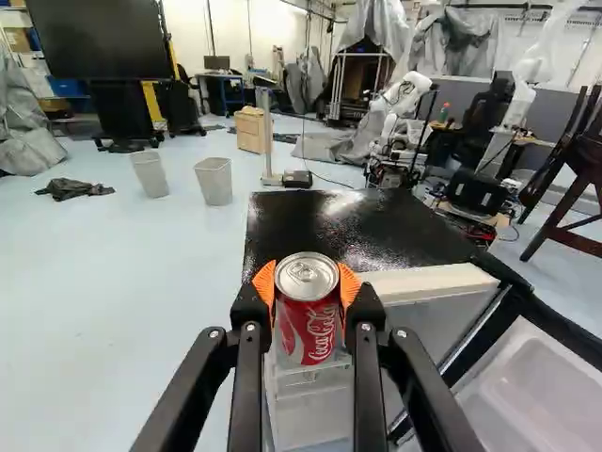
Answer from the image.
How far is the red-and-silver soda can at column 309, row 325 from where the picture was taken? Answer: 20.1 centimetres
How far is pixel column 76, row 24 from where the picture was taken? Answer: 240.3 centimetres
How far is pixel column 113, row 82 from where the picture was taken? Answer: 290.3 centimetres
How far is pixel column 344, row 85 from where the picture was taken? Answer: 490.2 centimetres
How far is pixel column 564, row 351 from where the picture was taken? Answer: 31.7 centimetres
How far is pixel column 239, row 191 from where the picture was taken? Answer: 247.8 centimetres
